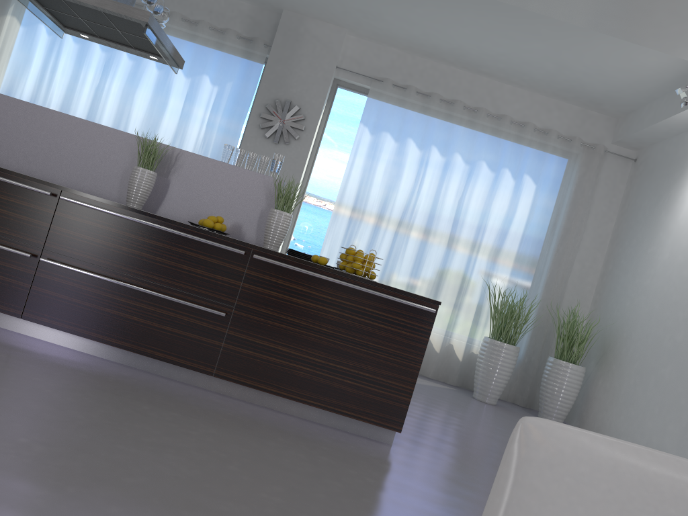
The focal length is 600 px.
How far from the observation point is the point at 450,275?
679 cm

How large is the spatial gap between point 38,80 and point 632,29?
600 cm

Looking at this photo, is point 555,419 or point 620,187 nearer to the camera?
point 555,419

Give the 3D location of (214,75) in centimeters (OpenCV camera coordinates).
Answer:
(-146, -206, 671)

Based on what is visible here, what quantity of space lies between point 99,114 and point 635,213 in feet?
19.8

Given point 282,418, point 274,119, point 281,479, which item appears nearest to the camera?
point 281,479

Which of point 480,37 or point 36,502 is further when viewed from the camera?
point 480,37

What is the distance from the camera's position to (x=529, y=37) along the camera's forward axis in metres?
5.64

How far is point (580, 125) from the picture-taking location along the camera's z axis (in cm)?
691

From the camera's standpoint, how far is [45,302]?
3.27 metres

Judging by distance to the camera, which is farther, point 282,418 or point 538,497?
point 282,418

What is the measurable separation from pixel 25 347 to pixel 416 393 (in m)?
3.38

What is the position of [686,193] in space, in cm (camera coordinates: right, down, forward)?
(322, -60, 559)

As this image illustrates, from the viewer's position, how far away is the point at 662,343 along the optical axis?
17.2 ft

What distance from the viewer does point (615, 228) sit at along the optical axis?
683 cm

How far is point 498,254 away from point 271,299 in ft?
13.5

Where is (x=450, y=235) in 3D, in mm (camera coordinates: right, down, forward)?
(1204, -254, 6737)

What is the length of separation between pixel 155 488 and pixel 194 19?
6.11 metres

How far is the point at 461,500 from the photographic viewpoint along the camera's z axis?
275 centimetres

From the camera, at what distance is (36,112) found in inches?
148

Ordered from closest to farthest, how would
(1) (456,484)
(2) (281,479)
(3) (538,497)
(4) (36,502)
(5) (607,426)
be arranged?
(3) (538,497)
(4) (36,502)
(2) (281,479)
(1) (456,484)
(5) (607,426)

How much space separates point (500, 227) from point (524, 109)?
142 centimetres

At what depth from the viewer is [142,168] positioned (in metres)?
3.57
